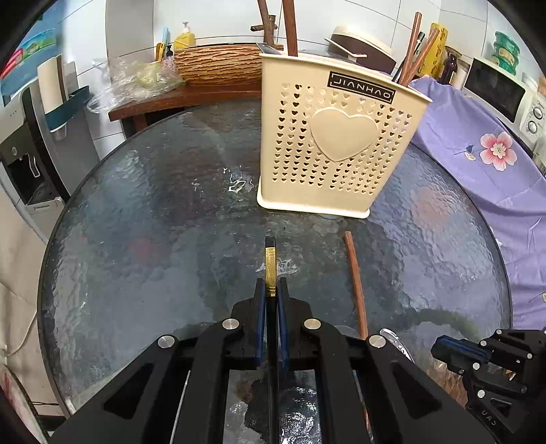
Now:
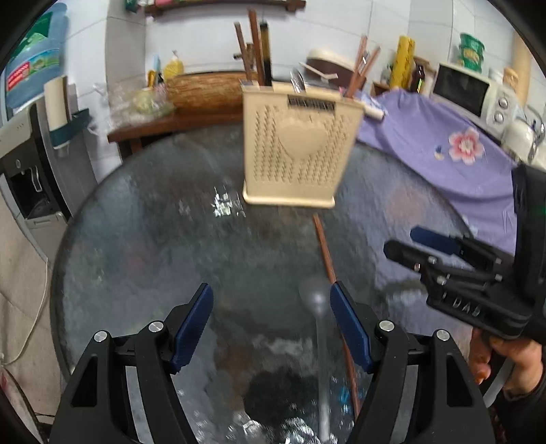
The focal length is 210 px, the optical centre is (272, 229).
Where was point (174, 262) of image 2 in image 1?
[165, 290]
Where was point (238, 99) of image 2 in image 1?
[255, 73]
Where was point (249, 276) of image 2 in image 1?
hidden
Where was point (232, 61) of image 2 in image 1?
[249, 34]
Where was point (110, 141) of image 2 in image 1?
[112, 118]
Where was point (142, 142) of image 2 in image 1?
[147, 118]
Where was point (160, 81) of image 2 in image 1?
[169, 54]
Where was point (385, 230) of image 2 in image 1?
[424, 251]
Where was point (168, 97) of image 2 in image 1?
[177, 71]
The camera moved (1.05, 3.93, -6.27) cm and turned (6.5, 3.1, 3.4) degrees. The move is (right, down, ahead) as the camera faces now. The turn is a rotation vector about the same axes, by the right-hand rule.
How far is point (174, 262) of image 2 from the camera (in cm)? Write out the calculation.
In image 1: (165, 290)
Lens distortion: too large to triangulate
Estimated depth ≈ 21.0 cm
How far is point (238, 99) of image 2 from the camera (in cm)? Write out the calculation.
In image 1: (255, 73)
Lens distortion: too large to triangulate
Estimated depth ≈ 61.9 cm
